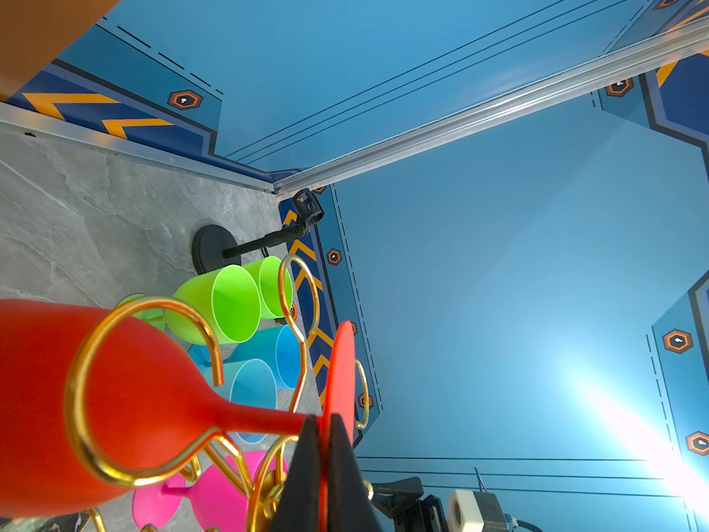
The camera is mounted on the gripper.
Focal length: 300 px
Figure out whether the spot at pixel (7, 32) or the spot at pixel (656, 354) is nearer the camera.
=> spot at pixel (7, 32)
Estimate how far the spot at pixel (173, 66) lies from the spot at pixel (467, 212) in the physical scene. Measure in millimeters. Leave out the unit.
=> 649
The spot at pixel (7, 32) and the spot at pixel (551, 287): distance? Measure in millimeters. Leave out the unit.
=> 916
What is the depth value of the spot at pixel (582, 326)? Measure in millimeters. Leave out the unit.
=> 710
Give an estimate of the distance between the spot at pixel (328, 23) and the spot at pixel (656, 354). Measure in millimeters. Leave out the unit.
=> 847
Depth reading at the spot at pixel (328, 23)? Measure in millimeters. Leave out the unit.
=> 337
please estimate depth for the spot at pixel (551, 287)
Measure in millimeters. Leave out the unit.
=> 719
